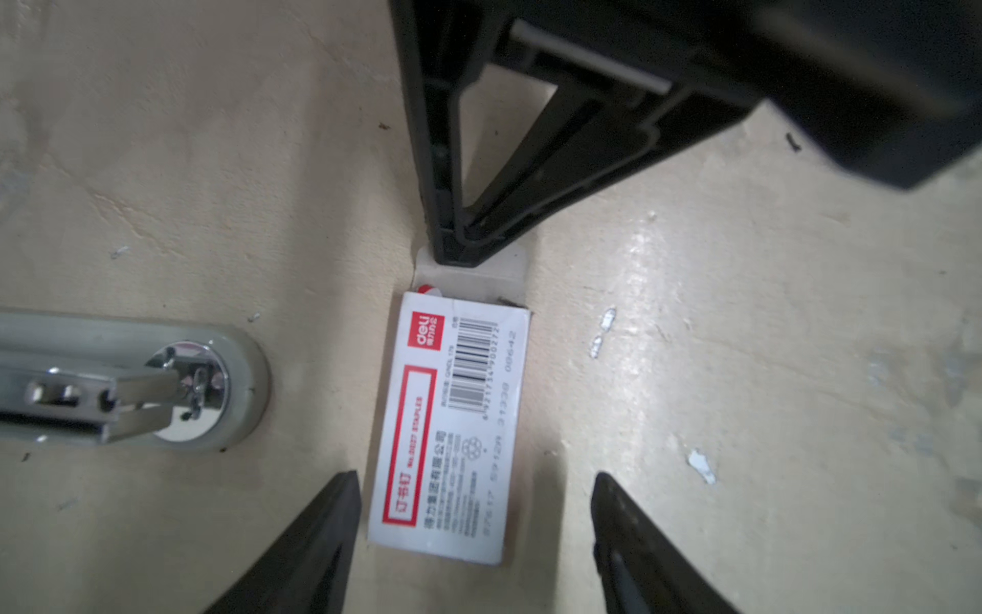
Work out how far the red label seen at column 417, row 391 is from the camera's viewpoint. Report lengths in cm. Approximately 10.3 centimetres.
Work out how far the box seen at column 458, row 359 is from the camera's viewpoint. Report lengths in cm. Approximately 10.4 centimetres.
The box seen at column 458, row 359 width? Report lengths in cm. Somewhere near 3.9 centimetres.
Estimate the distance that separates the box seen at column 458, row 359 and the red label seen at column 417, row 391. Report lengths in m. About 0.015 metres, straight-line.
